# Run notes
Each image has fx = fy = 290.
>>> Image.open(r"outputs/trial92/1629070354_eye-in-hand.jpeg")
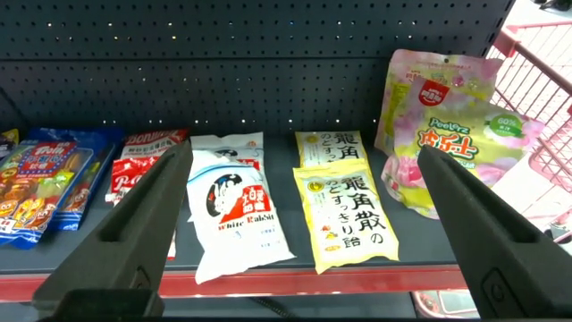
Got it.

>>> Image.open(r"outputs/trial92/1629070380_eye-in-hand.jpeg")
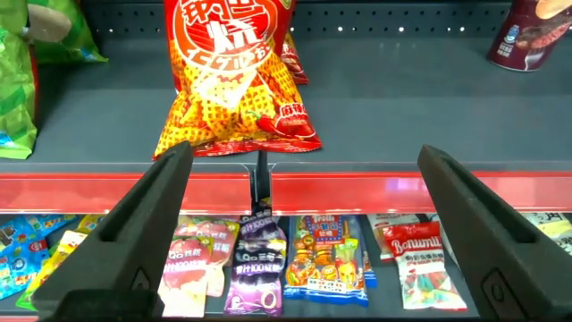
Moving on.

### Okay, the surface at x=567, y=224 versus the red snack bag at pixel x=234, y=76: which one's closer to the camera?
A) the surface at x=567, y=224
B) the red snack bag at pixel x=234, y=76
B)

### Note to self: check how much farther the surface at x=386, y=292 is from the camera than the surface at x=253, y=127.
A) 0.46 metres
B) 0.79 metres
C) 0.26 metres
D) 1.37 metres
C)

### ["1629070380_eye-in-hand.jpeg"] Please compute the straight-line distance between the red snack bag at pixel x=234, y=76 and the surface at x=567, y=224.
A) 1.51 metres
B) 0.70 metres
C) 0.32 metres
B)

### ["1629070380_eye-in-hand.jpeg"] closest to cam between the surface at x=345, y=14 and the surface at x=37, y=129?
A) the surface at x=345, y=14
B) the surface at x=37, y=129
B)

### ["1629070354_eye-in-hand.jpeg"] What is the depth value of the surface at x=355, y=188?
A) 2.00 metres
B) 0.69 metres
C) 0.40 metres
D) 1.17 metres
C)

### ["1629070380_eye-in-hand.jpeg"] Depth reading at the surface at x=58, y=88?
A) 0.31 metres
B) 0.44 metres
A)

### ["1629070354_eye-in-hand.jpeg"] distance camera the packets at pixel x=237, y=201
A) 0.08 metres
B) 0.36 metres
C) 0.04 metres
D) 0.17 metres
B)

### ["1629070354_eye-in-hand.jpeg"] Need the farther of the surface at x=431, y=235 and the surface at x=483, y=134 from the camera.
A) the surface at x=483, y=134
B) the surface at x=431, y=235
B)

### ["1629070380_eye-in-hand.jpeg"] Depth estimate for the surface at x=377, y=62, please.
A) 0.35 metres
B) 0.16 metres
A)

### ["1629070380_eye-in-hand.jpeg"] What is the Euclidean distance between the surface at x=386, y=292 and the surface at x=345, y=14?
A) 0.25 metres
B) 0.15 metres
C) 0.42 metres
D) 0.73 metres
C)

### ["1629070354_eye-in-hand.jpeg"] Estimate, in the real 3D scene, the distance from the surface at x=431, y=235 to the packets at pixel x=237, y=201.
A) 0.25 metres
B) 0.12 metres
A)

